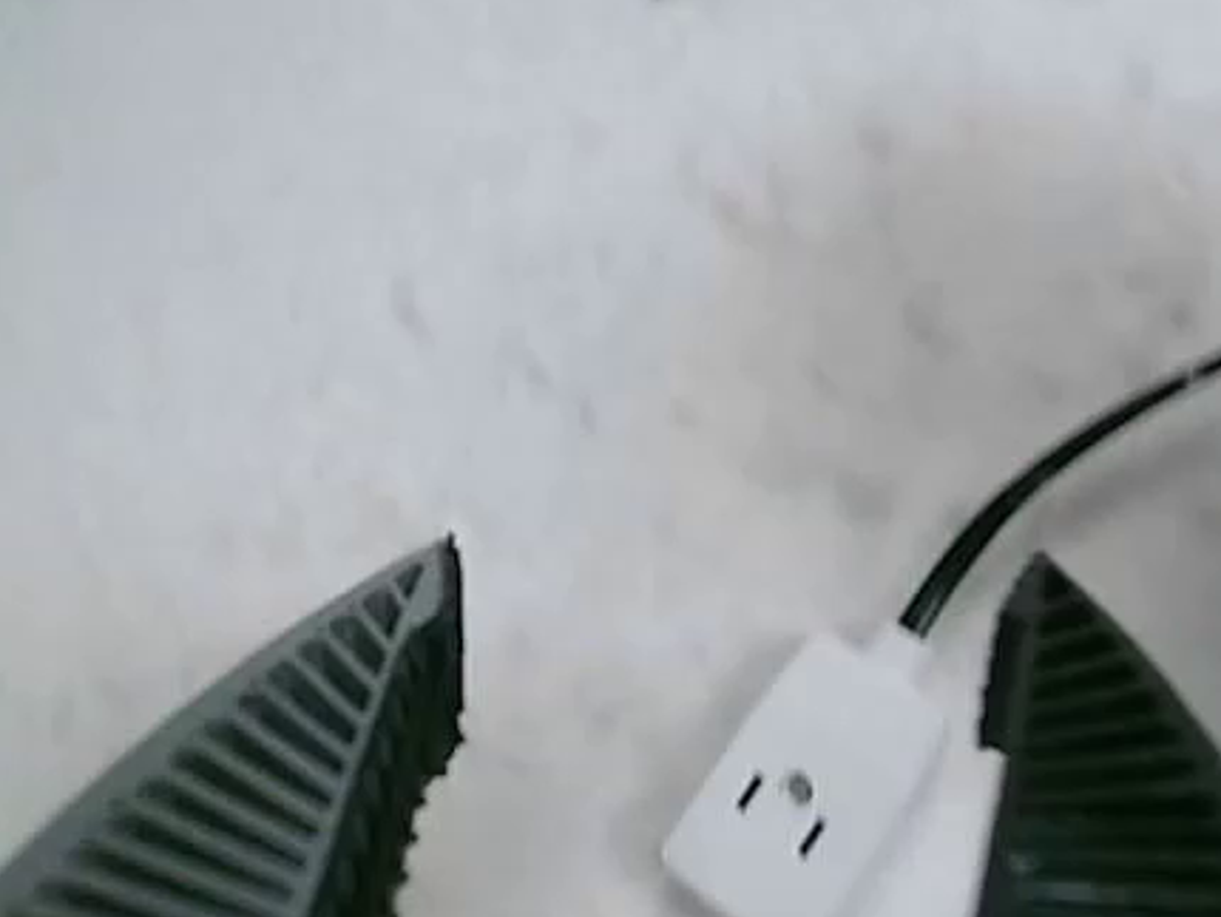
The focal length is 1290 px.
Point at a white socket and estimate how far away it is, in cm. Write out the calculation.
Location: (816, 790)
Endpoints: (721, 916), (918, 635)
Size in the image = √((918 − 721)² + (916 − 635)²) = 343 px
Physical size ≈ 5.4 cm
Distance = focal length × physical size ÷ size in the image = 1290 × 5.4 ÷ 343 = 20.3 cm
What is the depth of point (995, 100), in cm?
23.5
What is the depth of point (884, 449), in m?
0.224
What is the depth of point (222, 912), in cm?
8.5
